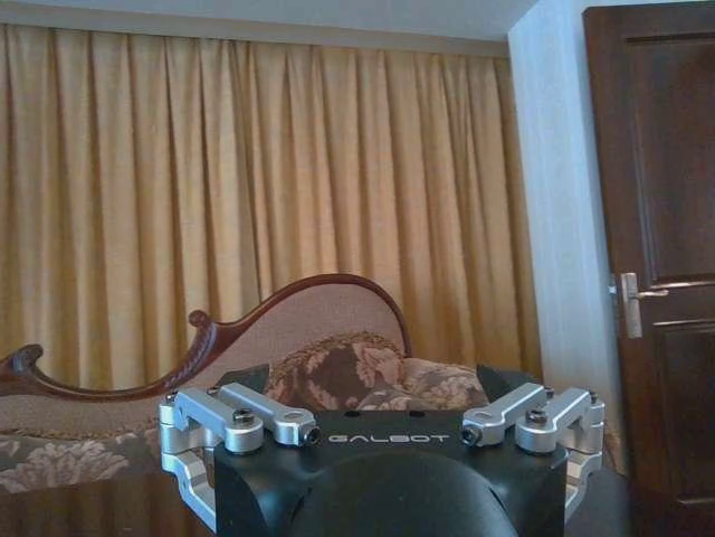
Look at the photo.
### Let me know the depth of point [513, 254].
Around 2.6 meters.

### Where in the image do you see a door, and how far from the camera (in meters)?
[654, 247], 1.6 meters

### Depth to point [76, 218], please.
Around 2.0 meters.

